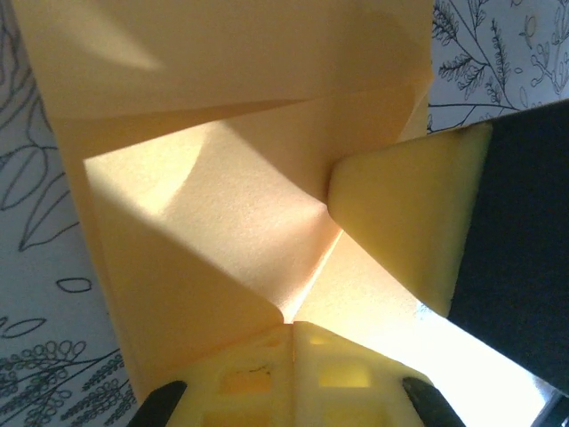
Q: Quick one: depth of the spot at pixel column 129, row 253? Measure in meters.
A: 0.066 m
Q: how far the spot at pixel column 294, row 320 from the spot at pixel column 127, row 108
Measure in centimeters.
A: 6.7 cm
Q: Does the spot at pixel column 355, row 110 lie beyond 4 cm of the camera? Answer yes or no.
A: Yes
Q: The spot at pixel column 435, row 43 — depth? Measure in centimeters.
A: 10.2 cm
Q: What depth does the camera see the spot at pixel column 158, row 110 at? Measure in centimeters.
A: 6.3 cm
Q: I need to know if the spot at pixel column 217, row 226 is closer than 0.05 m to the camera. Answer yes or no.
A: No
